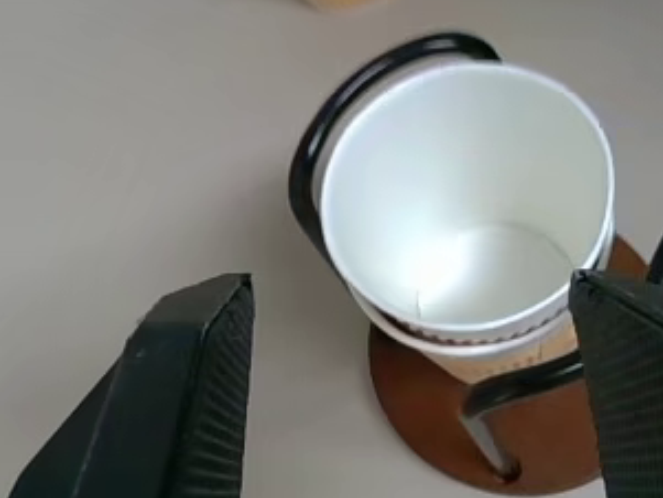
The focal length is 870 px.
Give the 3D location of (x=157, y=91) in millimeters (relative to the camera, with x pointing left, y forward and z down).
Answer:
(80, 396, -72)

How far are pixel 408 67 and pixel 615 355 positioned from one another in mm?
178

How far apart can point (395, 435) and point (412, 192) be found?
0.313 ft

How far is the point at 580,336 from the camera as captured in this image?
0.106m

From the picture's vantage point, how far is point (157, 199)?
37.6 cm

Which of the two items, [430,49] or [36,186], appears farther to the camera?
[36,186]

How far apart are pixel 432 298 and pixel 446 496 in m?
0.073

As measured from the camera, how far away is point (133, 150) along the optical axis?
0.388m

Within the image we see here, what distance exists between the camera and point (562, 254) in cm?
27.6

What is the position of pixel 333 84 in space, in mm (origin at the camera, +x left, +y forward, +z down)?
(-1, 375, -71)

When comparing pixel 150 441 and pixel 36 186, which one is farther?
pixel 36 186

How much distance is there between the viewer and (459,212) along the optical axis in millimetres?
283

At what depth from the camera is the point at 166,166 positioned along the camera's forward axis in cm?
38.1

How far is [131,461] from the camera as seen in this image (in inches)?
2.57

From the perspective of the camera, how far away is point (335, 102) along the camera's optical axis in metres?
0.240

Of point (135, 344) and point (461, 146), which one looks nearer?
point (135, 344)

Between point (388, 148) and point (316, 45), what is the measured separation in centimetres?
15.0

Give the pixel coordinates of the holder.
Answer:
[556,441]
